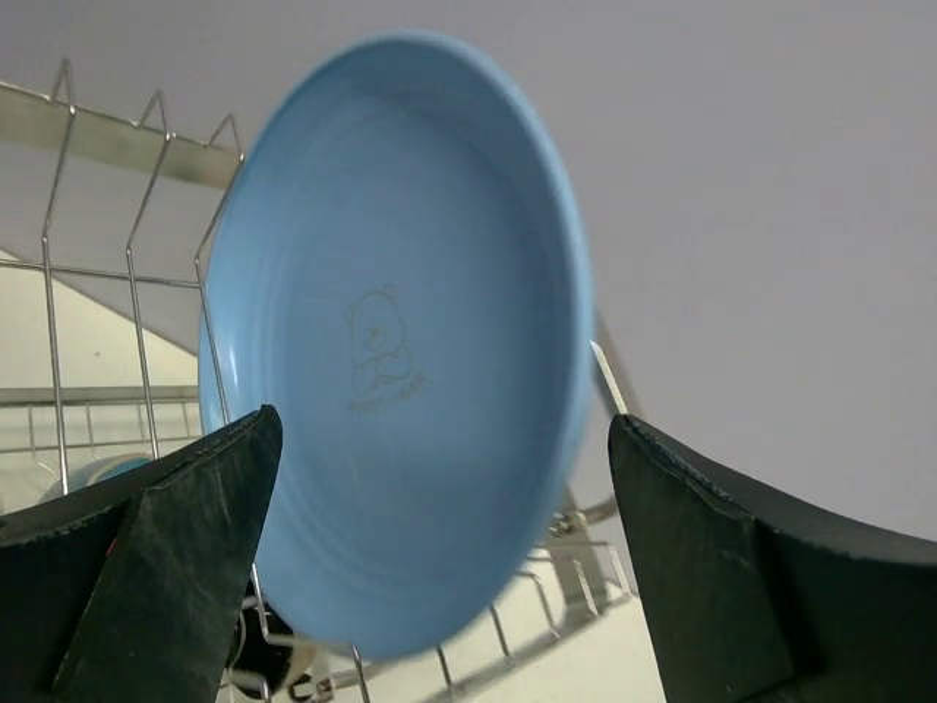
the light-blue plate seen at 398,286 forward offset from the gripper tips along the tool axis:
6.3 cm
the dish rack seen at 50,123 depth (from camera):
21.4 cm
L/R of the dish rack w.r.t. gripper:
left
